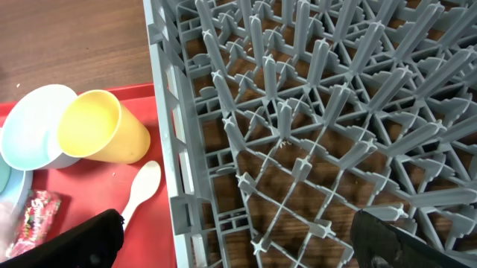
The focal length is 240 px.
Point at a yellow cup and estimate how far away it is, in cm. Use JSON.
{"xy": [98, 122], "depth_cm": 29.5}
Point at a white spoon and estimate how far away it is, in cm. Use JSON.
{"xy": [146, 182], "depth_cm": 30.4}
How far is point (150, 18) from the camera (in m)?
0.269
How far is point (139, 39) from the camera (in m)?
0.400
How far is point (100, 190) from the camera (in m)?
0.321
